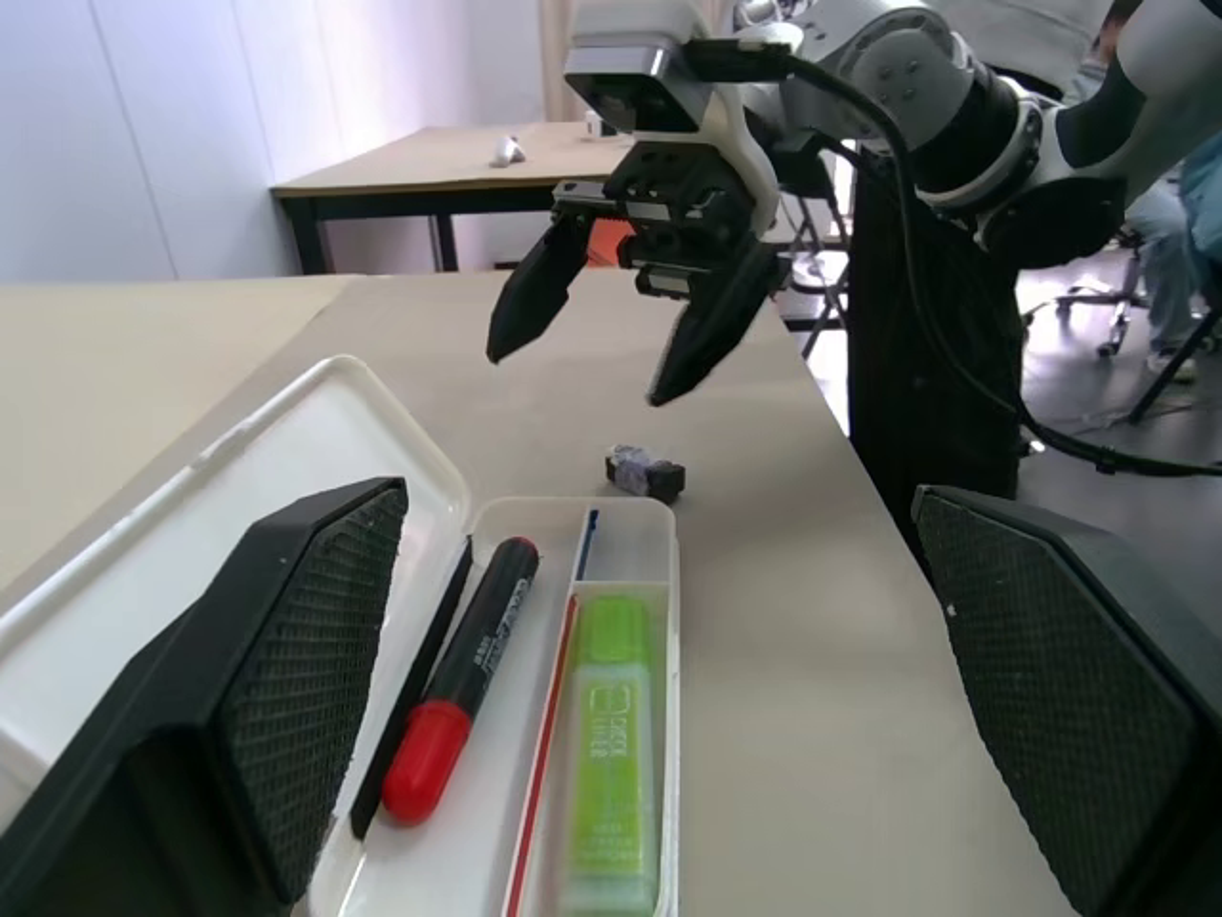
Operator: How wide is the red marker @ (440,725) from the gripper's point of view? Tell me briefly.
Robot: The red marker @ (440,725): about 1.6 cm.
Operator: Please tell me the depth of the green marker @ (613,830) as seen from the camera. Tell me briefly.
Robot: Estimated at 19.0 cm.
